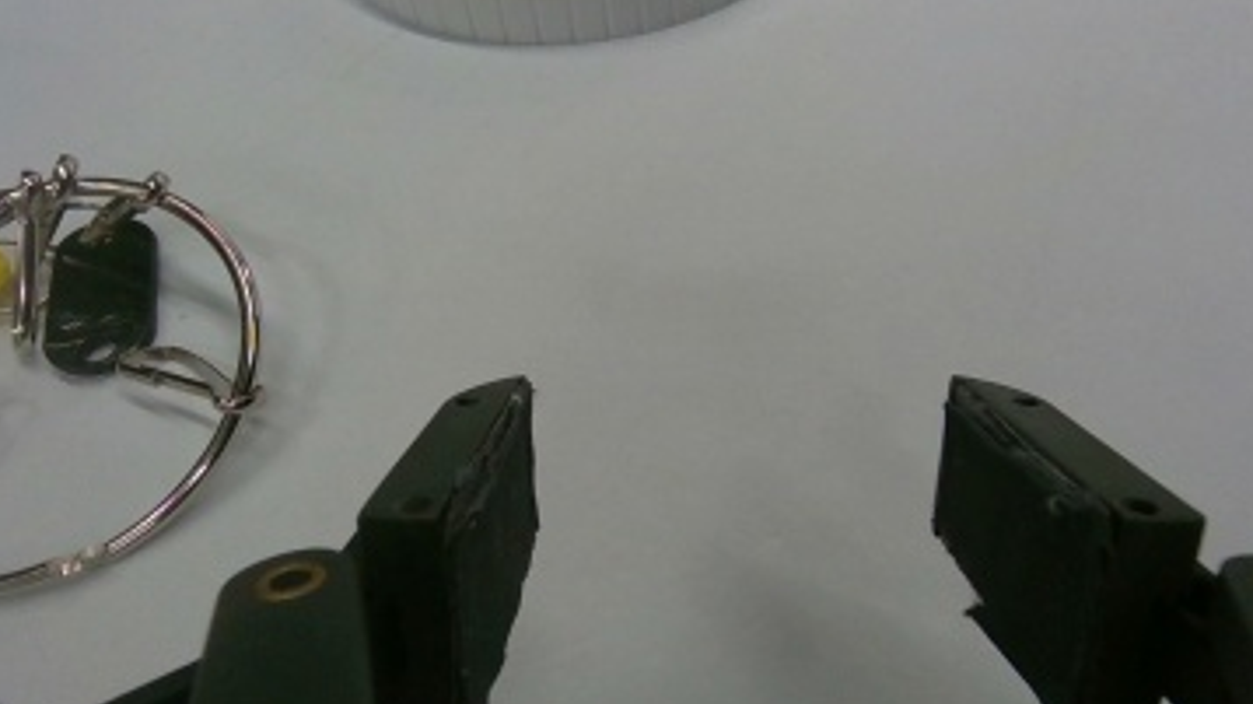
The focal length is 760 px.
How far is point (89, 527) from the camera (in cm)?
14.8
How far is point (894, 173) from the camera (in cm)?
19.5
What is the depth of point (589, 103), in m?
0.212
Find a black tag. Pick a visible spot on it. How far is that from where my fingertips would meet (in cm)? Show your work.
Where the fingertips would meet: pixel (731, 432), depth ≈ 11.2 cm
Black tag: pixel (103, 278), depth ≈ 17.4 cm
Ahead = object depth - fingertip depth = 17.4 - 11.2 = 6.2 cm
Right of the fingertips ≈ -14.0 cm
Down from the fingertips ≈ -3.2 cm
Distance = √(ahead² + right² + down²) = √(6.2² + (-14.0)² + (-3.2)²) = 15.6 cm
